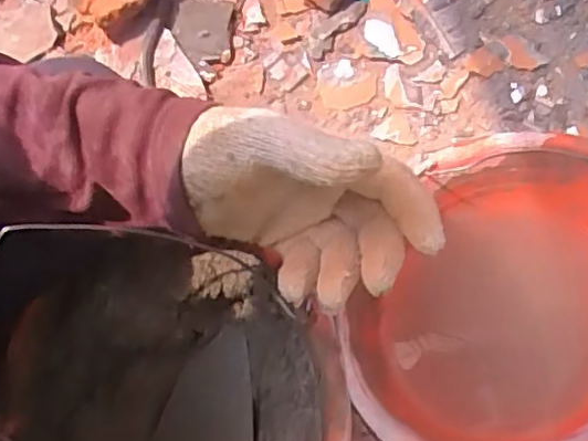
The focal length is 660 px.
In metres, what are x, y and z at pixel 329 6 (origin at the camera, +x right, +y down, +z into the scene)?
(0.038, -0.220, 0.666)

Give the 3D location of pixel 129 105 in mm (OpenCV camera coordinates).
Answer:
(-82, -59, 341)

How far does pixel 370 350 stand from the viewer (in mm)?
502

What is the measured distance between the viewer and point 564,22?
0.656m

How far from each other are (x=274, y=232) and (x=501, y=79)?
0.376m

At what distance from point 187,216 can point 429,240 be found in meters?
0.127

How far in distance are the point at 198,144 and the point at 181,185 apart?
0.083 ft

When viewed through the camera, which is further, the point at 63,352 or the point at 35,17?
the point at 35,17

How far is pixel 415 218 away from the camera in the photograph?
1.123 ft

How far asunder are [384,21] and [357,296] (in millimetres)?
317

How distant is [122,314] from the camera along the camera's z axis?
0.485 metres

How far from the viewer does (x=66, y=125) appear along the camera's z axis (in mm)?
344

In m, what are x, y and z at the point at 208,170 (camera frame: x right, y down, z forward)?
(-0.040, -0.024, 0.319)

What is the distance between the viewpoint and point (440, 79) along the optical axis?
0.650 meters

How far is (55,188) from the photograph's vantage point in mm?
359

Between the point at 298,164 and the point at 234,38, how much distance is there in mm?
423

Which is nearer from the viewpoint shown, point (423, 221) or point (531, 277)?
point (423, 221)

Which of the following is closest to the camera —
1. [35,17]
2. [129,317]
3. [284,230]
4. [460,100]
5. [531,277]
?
[284,230]

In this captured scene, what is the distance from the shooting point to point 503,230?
0.546 meters

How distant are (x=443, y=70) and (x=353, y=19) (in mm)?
108

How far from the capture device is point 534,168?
0.491 metres

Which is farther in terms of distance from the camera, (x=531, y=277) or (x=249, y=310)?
(x=531, y=277)

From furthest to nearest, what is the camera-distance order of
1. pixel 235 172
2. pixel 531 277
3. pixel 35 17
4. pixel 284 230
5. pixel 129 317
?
pixel 35 17 > pixel 531 277 > pixel 129 317 > pixel 284 230 > pixel 235 172
